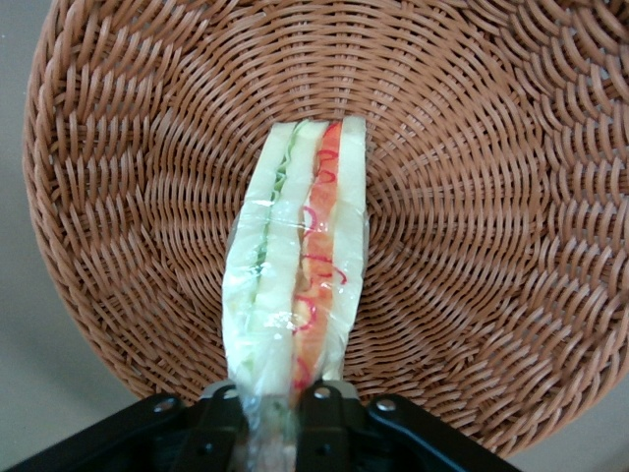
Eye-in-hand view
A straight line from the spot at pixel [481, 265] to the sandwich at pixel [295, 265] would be 115 mm long.
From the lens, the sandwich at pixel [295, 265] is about 143 mm away.
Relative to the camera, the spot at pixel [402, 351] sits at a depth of 228 mm.
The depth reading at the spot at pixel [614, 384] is 167 mm.
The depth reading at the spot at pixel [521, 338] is 199 mm.
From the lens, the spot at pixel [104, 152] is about 198 mm away.
